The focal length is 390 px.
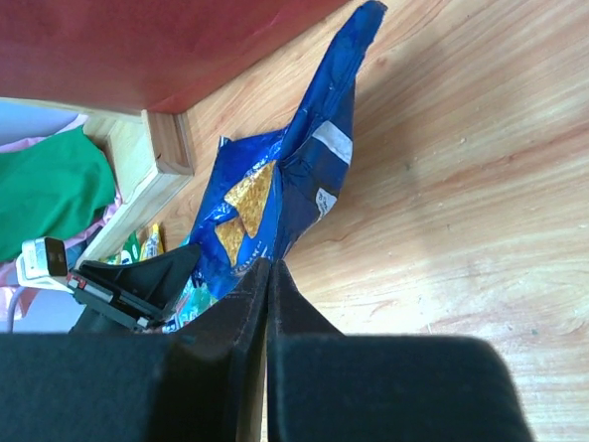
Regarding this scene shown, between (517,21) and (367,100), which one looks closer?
(517,21)

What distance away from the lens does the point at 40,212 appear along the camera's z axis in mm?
699

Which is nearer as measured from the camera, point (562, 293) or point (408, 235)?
point (562, 293)

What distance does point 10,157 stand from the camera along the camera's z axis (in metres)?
0.779

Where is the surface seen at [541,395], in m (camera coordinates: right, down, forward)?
(0.147, 0.104, 0.230)

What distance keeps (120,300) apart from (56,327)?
24.74 inches

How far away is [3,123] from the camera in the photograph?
0.768m

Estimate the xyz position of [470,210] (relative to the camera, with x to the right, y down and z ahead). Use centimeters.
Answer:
(11.7, -0.7, 25.9)

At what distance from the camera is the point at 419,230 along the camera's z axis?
28.6cm

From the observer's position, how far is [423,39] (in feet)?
0.924

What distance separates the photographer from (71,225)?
2.297 feet

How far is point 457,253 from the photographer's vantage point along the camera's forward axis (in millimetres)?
266

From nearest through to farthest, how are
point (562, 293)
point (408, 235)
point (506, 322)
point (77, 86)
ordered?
point (562, 293) < point (506, 322) < point (408, 235) < point (77, 86)

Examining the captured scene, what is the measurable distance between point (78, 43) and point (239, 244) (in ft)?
0.674

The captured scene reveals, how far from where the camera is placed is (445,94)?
10.64 inches

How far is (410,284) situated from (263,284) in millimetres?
204

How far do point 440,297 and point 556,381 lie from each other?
80 mm

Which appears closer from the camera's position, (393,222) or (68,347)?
(68,347)

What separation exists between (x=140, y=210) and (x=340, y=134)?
461mm

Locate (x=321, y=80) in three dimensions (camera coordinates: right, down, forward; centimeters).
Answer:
(1.3, -7.0, 19.2)

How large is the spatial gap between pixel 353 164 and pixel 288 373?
0.309 metres

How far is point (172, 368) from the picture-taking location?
35mm

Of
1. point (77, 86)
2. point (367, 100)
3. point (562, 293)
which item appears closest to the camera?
point (562, 293)
